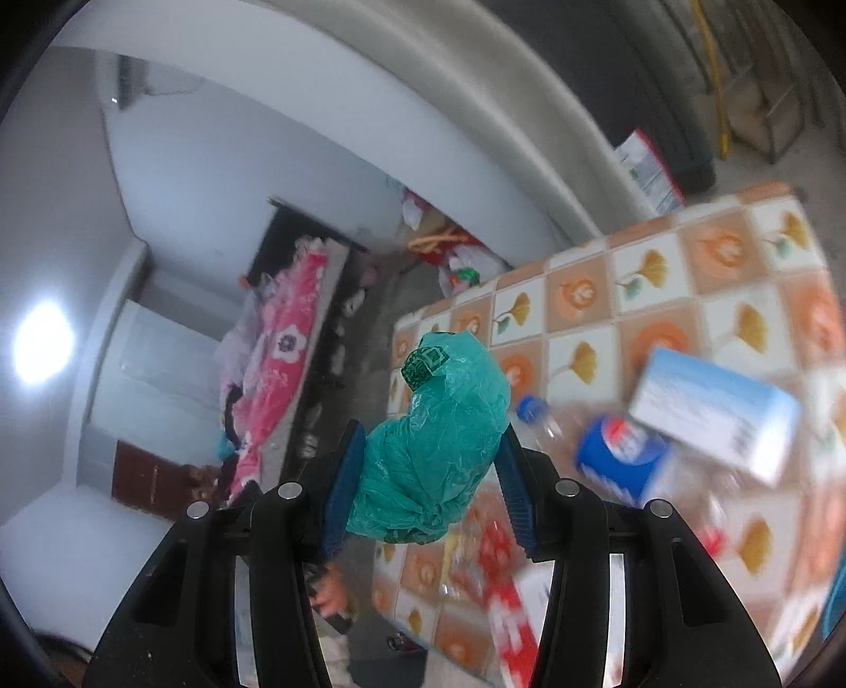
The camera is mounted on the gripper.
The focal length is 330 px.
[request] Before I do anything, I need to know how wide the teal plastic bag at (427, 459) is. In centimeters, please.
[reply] 4.0 centimeters
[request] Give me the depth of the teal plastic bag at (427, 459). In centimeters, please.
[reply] 10.2 centimeters
